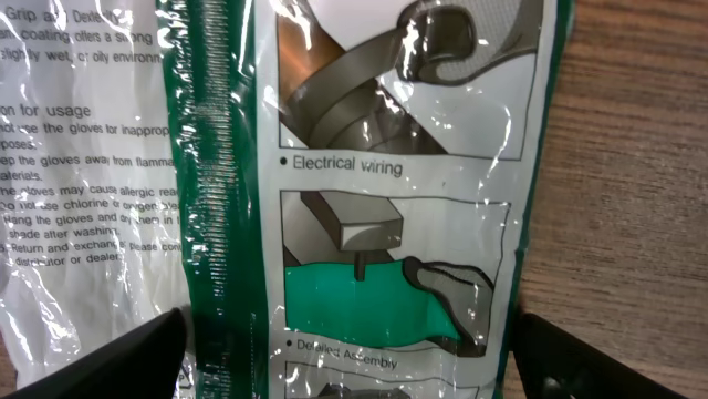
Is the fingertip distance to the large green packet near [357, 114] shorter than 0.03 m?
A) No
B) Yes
A
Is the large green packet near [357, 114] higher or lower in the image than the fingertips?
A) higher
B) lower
A
